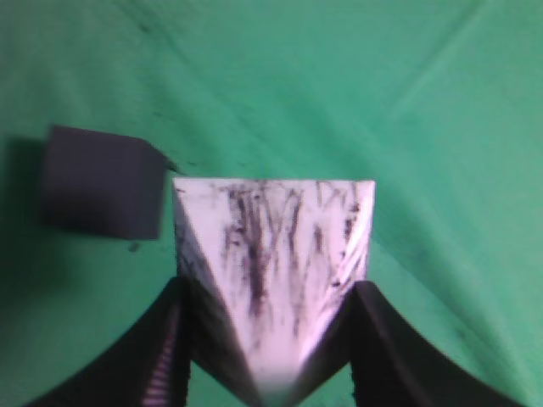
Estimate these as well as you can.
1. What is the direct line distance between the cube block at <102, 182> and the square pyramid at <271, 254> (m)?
0.152 m
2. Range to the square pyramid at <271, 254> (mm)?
101 mm
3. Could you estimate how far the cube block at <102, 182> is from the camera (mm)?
222 mm
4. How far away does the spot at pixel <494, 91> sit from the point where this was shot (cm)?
32.6 cm
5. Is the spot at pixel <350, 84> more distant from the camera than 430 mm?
no
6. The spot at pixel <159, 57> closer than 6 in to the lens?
no
